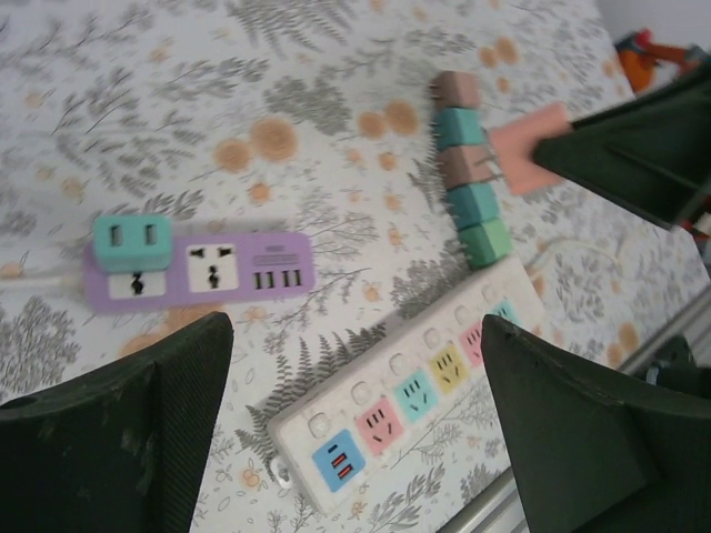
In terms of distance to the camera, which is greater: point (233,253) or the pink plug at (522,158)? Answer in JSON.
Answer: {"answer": "point (233,253)"}
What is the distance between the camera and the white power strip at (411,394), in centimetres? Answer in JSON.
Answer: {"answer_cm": 36.5}
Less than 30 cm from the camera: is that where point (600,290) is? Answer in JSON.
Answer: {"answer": false}
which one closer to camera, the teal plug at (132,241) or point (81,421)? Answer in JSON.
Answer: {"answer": "point (81,421)"}
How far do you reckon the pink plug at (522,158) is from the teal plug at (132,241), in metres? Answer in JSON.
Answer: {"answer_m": 0.229}
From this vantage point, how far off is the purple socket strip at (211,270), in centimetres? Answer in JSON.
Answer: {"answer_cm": 31.0}
